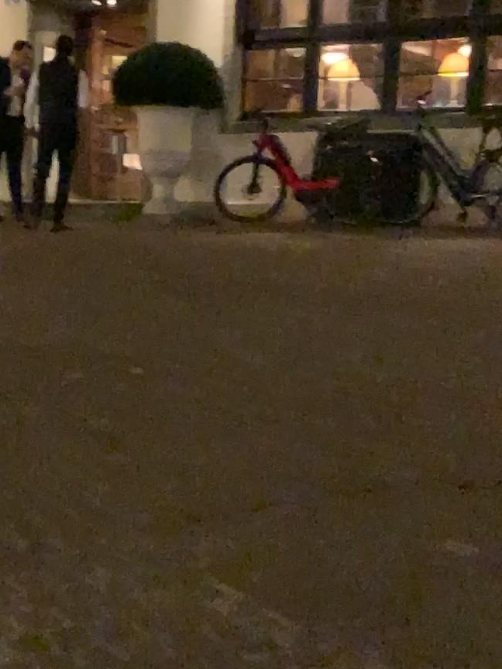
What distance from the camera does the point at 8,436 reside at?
14.8 ft

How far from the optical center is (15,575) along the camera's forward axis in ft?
10.7

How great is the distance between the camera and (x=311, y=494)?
4000mm

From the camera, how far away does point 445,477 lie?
165 inches

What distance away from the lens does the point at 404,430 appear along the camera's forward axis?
15.4 feet
